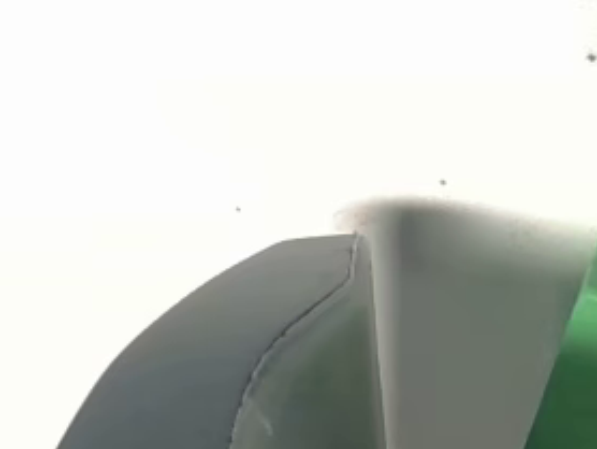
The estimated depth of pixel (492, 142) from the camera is 0.146 m.
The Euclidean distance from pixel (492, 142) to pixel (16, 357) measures 0.141 m.
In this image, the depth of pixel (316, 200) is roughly 0.166 m.
